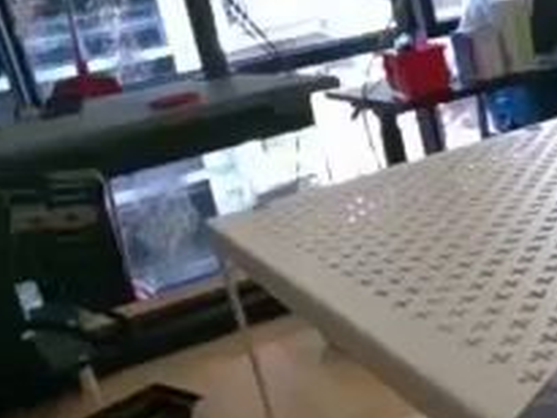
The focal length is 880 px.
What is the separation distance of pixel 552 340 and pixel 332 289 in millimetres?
109

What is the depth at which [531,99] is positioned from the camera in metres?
2.926

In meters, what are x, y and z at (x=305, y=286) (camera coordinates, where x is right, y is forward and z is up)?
(0.011, 0.328, -0.028)

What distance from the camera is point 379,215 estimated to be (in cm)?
40.8

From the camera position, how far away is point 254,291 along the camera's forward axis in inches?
32.79

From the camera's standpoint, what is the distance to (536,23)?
265.6 cm

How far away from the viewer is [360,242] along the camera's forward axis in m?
0.373

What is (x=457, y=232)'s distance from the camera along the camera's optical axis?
349 millimetres

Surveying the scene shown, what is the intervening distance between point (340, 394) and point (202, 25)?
122.9cm

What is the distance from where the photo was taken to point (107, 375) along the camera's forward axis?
0.762 metres

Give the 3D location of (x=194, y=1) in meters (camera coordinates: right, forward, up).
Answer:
(-0.138, 1.714, 0.375)

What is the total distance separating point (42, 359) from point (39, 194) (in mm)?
184

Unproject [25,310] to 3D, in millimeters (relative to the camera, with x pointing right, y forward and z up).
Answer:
(-190, 771, -82)

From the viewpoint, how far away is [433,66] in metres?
2.503

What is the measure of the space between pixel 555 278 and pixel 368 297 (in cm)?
6.4

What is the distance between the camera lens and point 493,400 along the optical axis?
0.198 metres
